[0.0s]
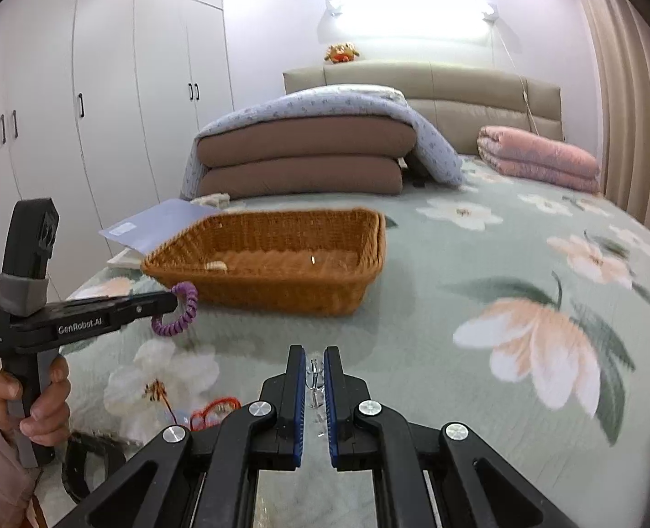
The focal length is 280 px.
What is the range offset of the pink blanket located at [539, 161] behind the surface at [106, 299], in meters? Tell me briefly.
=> Roughly 0.725 meters farther from the camera.
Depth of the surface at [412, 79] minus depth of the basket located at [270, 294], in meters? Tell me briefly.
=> Around 1.116 meters deeper.
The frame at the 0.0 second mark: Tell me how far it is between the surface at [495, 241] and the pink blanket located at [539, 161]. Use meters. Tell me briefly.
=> Best guess: 0.943 meters.
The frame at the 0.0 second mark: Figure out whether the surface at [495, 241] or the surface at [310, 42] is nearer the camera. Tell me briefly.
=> Going with the surface at [495, 241].
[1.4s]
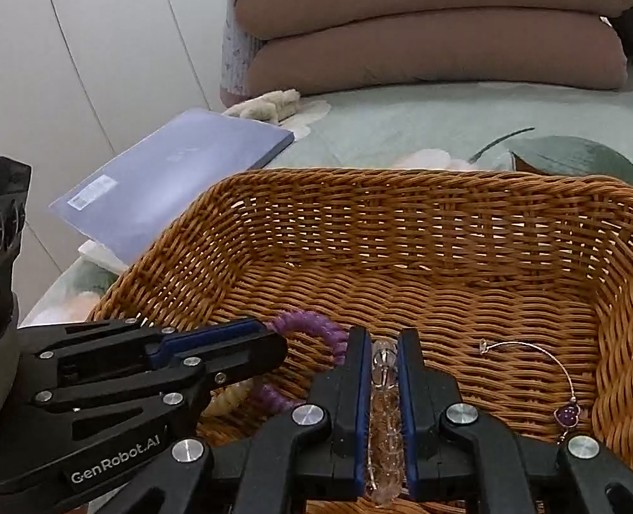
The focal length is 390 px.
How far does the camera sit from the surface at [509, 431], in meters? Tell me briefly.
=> About 0.067 meters.
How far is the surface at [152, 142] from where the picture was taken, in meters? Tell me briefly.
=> Estimated at 0.466 meters.
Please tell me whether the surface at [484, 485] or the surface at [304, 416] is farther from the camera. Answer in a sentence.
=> I'd go with the surface at [304, 416].
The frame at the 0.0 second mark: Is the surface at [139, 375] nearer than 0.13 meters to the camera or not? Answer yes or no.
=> No
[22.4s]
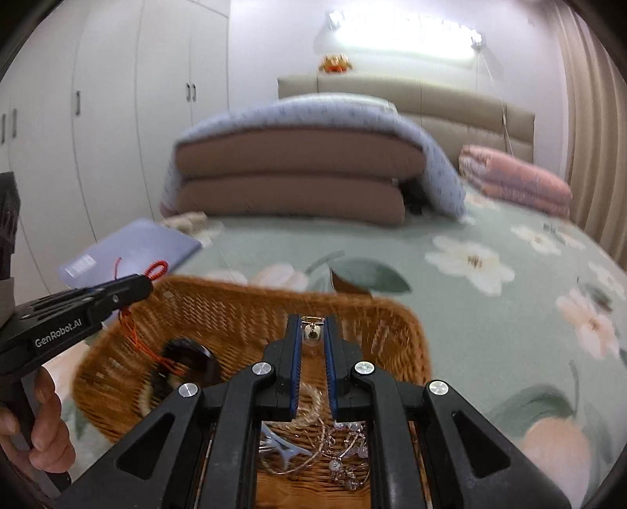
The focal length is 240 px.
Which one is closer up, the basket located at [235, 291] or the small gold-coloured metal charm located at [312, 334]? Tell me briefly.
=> The small gold-coloured metal charm, I think.
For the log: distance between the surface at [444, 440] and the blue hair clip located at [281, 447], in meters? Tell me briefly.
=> Somewhere around 0.132 meters.
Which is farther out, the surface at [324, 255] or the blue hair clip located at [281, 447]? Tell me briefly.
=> The surface at [324, 255], I'd say.
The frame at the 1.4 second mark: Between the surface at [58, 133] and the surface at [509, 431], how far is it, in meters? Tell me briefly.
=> roughly 1.217 meters
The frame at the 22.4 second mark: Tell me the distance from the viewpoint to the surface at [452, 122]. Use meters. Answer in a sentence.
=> Its depth is about 1.176 meters.
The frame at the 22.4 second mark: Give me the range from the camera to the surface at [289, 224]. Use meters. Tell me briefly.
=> Depth: 0.539 meters.
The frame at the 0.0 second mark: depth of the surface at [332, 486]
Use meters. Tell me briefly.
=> About 0.134 meters.
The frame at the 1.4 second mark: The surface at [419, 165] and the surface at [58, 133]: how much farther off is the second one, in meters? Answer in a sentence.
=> It's 0.566 meters farther away.
